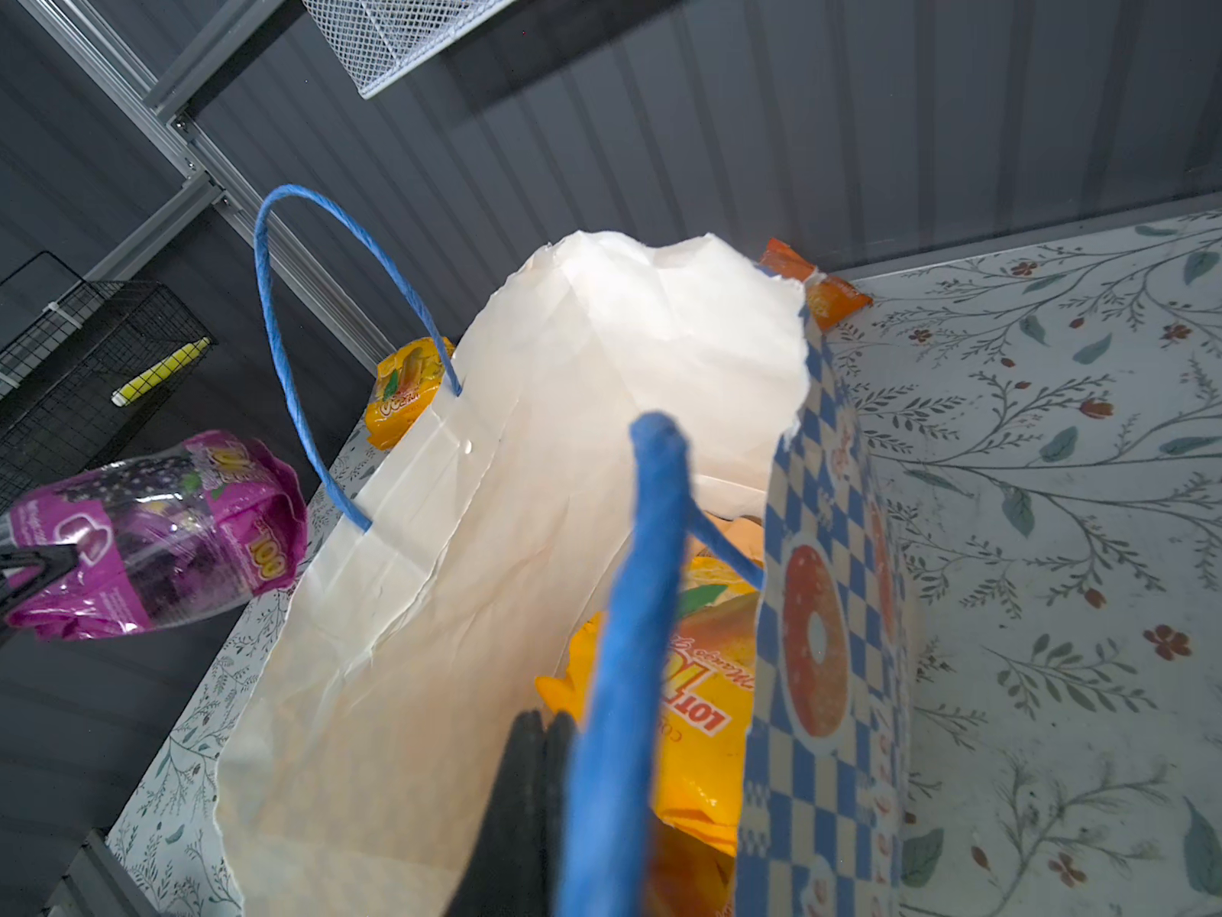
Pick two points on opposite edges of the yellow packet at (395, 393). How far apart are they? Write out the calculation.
Physical size ≈ 15.4 cm
Opposite edges: (368, 432), (432, 344)
Apparent size = √((432 - 368)² + (432 - 344)²) = 109 px
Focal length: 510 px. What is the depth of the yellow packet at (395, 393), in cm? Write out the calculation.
Depth = focal length · physical size / apparent size = 510 · 15.4 / 109 = 72.1 cm
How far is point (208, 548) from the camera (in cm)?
31.4
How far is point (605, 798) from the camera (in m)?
0.072
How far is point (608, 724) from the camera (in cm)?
8.2
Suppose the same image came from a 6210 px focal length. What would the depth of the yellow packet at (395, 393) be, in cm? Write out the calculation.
Depth = focal length · physical size / apparent size = 6210 · 15.4 / 109 = 877.4 cm
